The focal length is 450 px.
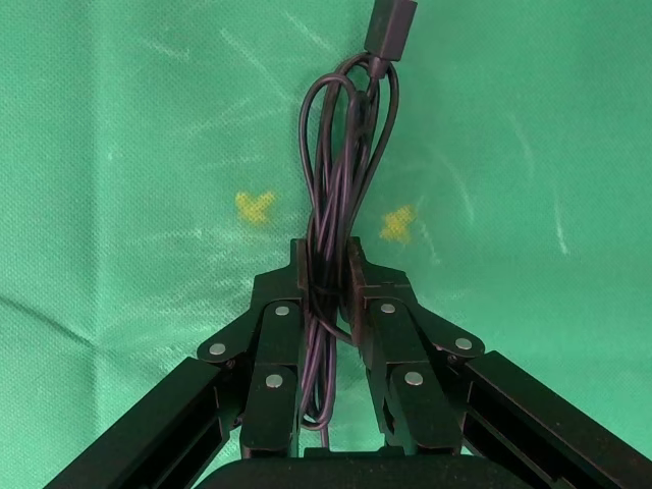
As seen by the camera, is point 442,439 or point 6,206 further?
point 6,206

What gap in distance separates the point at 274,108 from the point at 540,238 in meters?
0.122

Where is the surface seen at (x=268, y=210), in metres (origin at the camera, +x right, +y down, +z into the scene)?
(-0.022, -0.013, 0.166)

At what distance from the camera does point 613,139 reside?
190 millimetres

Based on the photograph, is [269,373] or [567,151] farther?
[567,151]

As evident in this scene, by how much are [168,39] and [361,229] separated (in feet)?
0.318

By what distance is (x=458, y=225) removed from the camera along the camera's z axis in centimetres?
18.3

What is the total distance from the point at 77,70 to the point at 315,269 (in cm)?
10.5

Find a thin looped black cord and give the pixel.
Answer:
(341, 142)

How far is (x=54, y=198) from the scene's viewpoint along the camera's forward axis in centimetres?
15.0

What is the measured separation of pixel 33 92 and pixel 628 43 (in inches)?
8.80

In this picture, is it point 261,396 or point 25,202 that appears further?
point 25,202

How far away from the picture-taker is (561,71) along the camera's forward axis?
0.591ft

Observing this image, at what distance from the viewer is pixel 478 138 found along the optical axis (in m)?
0.178

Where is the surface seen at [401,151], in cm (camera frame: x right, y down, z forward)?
(2.9, -3.6, 17.3)

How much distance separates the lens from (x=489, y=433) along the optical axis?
96mm

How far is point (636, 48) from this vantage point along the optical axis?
0.184 m

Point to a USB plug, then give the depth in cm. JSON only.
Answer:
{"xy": [391, 25], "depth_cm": 13.2}

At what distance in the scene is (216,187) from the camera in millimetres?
161
